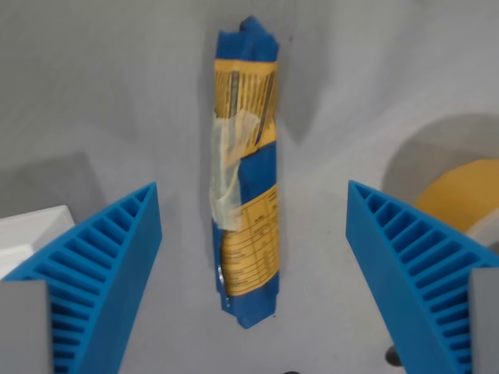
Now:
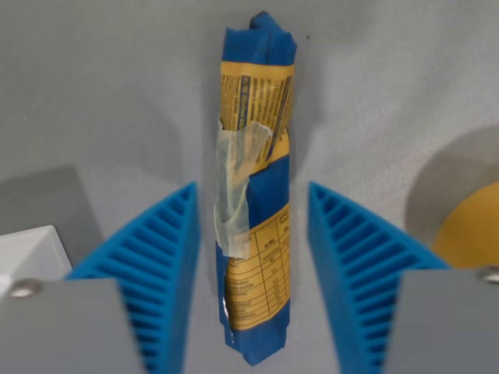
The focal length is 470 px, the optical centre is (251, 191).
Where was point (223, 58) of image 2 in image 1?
[216, 57]
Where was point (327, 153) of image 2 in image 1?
[310, 140]
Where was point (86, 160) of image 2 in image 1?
[98, 148]
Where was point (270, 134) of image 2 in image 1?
[258, 121]
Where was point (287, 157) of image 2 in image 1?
[274, 143]
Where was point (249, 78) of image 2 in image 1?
[238, 73]
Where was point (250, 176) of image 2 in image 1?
[241, 158]
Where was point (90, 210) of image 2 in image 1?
[101, 192]
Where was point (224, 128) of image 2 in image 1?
[217, 117]
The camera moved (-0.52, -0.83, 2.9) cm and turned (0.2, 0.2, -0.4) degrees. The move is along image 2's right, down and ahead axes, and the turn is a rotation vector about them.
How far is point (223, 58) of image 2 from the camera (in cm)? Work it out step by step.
Same point in image 1: (216, 57)
Lens distortion: small
Without the rotation = (216, 57) rotated by (-0.2, -0.2, 0.4) degrees = (215, 58)
Disparity in x = 215 - 223 = -8 px, too small to triangulate
Depth by eye: about 18.7 cm
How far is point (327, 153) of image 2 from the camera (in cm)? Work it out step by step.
Same point in image 1: (310, 140)
Lens distortion: small
Without the rotation = (310, 140) rotated by (-0.2, -0.2, 0.4) degrees = (309, 142)
Disparity in x = 309 - 327 = -18 px
Pixels from centre = 309 - 251 = 58 px
Depth = (focal length * move right - pixels from centre * move ahead) / disparity = (470 * (-0.52) - 58 * 2.9) / (-18) = (-244.4 - 168.2) / (-18) = -412.6 / (-18) = 22.9 cm
